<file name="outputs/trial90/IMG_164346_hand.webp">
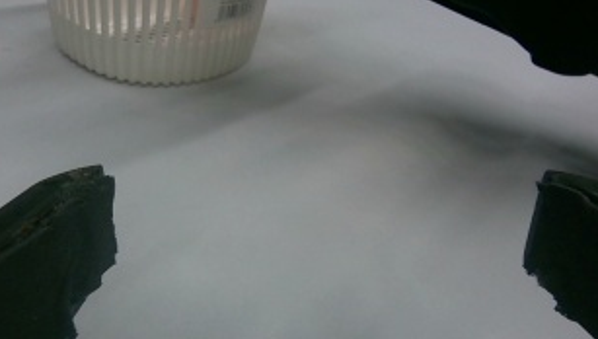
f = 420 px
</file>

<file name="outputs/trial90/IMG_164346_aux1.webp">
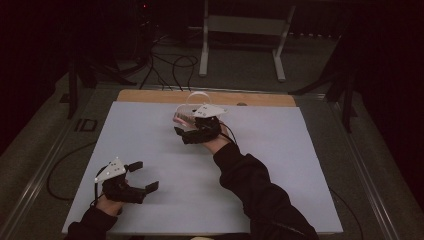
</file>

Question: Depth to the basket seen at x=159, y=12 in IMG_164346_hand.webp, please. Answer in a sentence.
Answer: That's 236 millimeters.

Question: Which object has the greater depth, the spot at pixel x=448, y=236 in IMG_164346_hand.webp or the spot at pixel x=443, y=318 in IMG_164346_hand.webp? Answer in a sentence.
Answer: The spot at pixel x=448, y=236 in IMG_164346_hand.webp is more distant.

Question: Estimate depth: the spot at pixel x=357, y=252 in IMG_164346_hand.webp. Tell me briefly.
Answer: Depth: 212 millimeters.

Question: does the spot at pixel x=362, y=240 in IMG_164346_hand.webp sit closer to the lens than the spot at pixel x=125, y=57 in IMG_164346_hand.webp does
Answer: Yes.

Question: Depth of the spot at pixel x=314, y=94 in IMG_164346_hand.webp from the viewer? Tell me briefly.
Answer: About 321 millimeters.

